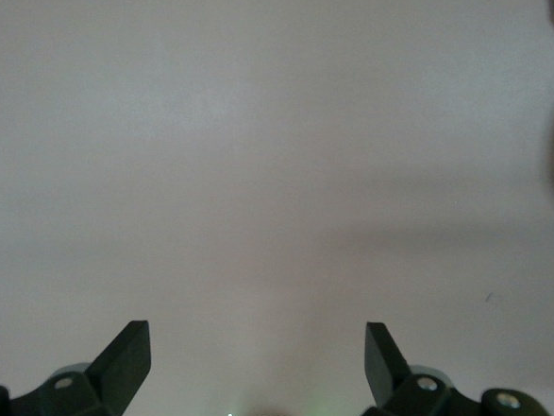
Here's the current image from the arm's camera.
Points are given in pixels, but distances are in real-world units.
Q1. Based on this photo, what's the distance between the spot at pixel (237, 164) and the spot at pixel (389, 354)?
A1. Roughly 50.4 centimeters

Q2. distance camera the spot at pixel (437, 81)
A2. Roughly 55.8 centimeters

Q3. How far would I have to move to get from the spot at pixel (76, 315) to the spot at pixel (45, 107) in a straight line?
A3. Roughly 37.3 centimeters

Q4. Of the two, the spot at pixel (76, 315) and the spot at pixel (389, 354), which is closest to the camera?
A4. The spot at pixel (389, 354)

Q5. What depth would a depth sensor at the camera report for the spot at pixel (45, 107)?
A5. Roughly 60.5 centimeters

